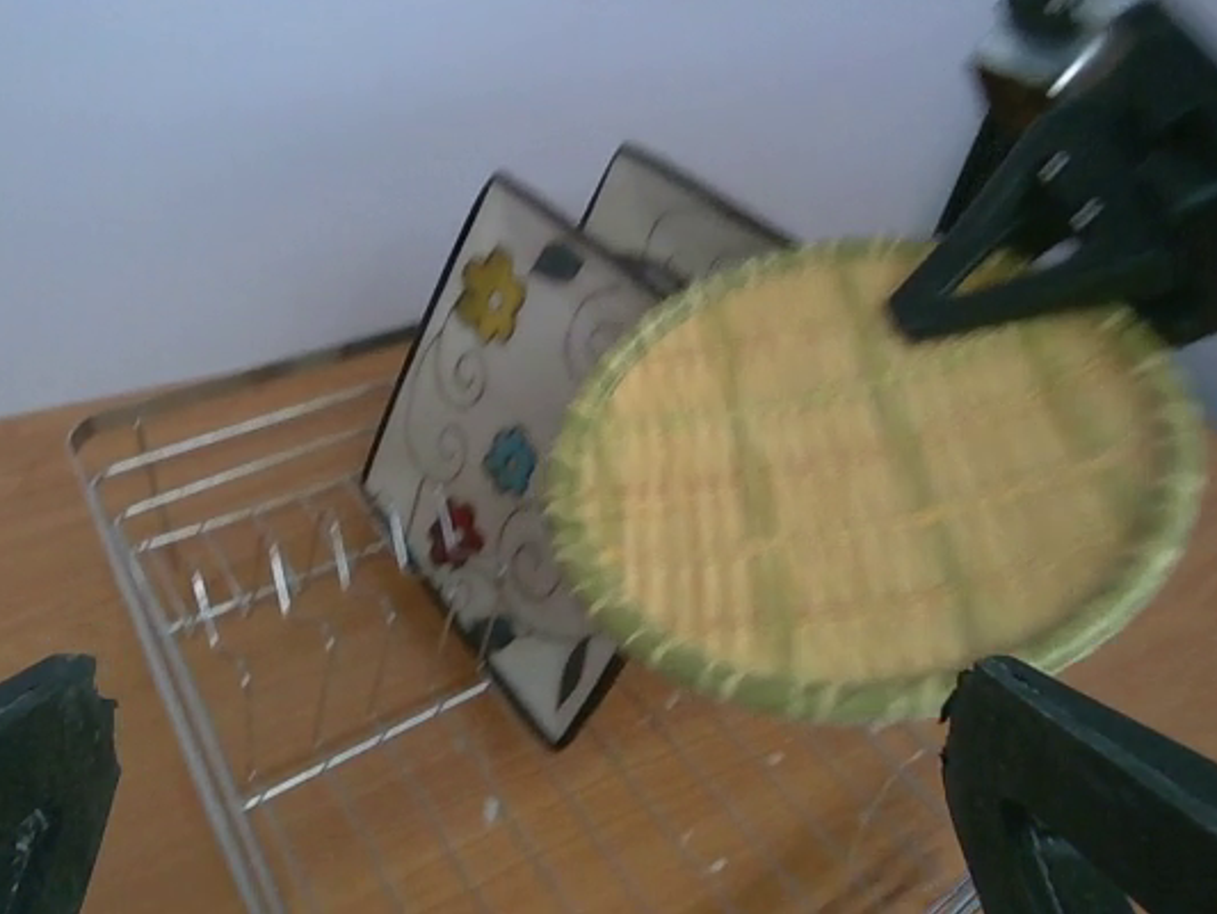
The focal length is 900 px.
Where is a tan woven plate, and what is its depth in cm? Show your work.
Position in the image: (816, 512)
Opposite edges: (584, 389), (1161, 584)
Apparent size = √((1161 - 584)² + (584 - 389)²) = 609 px
Real size ≈ 17.2 cm
Distance from the camera = focal length · real size / apparent size = 900 · 17.2 / 609 = 25.4 cm
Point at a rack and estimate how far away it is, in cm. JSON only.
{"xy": [380, 798], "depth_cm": 42.2}
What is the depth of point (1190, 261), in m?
0.235
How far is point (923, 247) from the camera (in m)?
0.298
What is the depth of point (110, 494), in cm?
55.3
